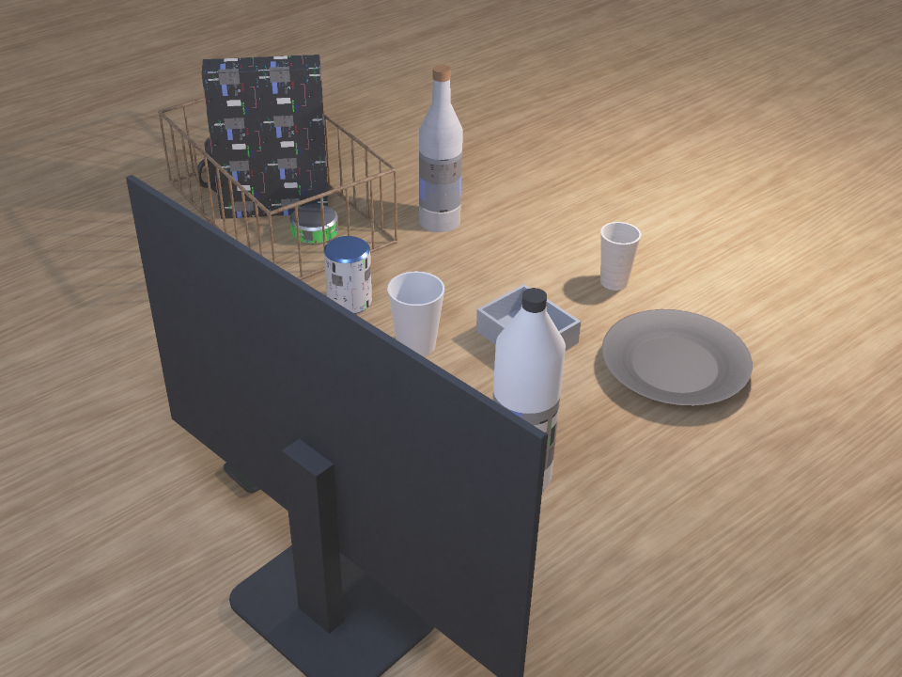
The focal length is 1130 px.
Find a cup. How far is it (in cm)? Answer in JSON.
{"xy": [617, 254], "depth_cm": 185.0}
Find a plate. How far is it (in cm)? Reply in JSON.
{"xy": [676, 357], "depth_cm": 176.6}
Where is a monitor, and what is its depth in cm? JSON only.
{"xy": [349, 457], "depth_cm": 116.3}
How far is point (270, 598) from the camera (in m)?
1.39
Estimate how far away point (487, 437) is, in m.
0.97
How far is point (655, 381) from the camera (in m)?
1.72
